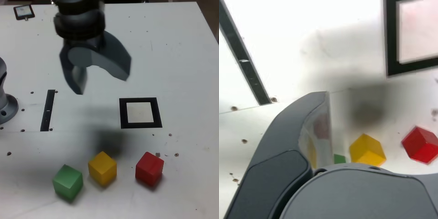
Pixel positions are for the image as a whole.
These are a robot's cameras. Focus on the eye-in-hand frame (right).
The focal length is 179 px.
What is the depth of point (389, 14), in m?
0.204
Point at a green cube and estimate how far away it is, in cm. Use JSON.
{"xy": [340, 158], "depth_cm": 32.3}
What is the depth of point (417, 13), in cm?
20.4
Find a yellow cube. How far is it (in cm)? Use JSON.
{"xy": [367, 149], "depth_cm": 27.3}
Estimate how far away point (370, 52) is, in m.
0.228
